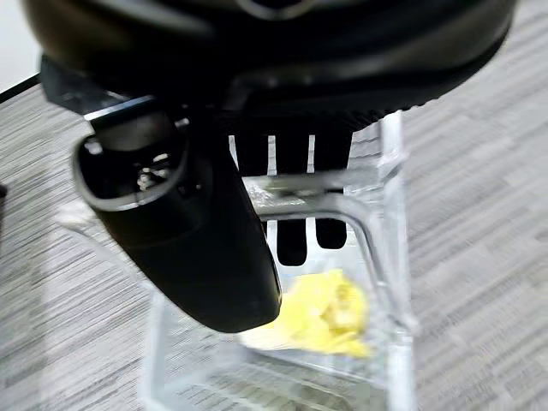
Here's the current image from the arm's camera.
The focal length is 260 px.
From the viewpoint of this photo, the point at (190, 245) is 59 mm away.
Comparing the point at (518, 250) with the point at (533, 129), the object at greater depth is the point at (533, 129).
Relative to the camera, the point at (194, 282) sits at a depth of 67 mm.
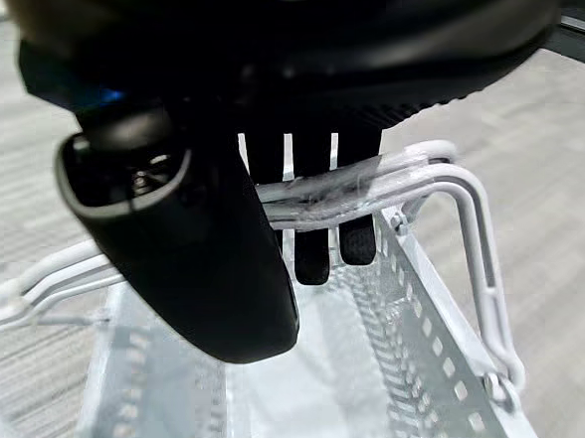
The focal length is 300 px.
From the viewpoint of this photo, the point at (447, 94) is 62 mm away.
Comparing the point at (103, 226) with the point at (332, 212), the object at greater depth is the point at (332, 212).
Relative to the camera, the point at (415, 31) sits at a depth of 49 mm.
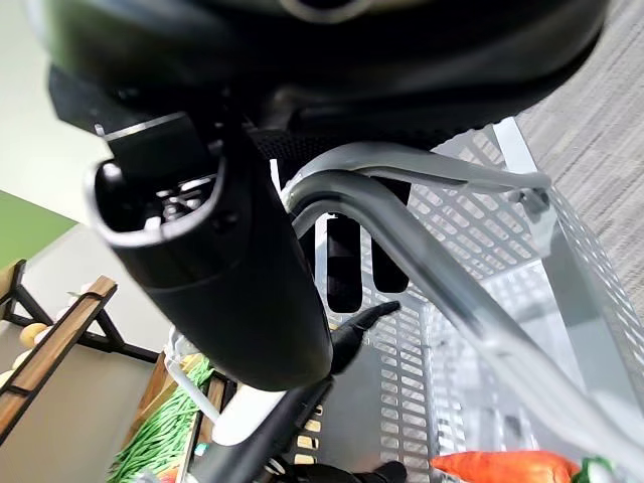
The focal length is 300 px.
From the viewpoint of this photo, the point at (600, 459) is 152 mm away.
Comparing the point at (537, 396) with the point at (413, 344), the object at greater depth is the point at (413, 344).
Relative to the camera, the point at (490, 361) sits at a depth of 78 mm.
